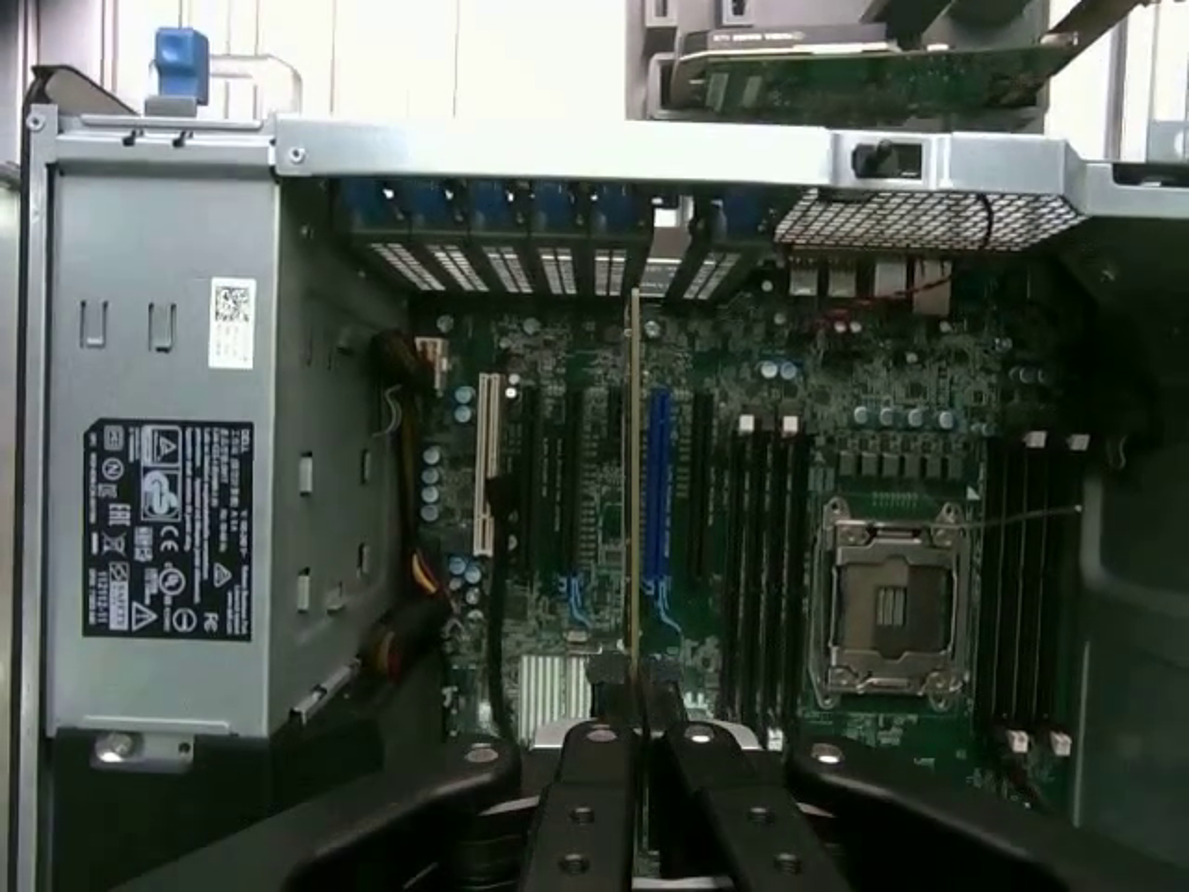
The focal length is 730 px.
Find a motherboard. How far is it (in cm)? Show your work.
Position in the image: (861, 450)
Endpoints: (419, 500), (1074, 536)
Span in the image = √((1074 - 419)² + (536 - 500)²) = 656 px
True span ≈ 31.8 cm
Distance from the camera = focal length × true span / span in the image = 730 × 31.8 / 656 = 35.4 cm
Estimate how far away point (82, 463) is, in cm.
21.1
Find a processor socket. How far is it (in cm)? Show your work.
Position in the image: (888, 627)
Endpoints: (888, 694), (893, 521)
Span in the image = √((893 - 888)² + (694 - 521)²) = 173 px
True span ≈ 8.4 cm
Distance from the camera = focal length × true span / span in the image = 730 × 8.4 / 173 = 35.4 cm
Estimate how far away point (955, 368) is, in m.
0.35
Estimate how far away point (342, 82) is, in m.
0.37
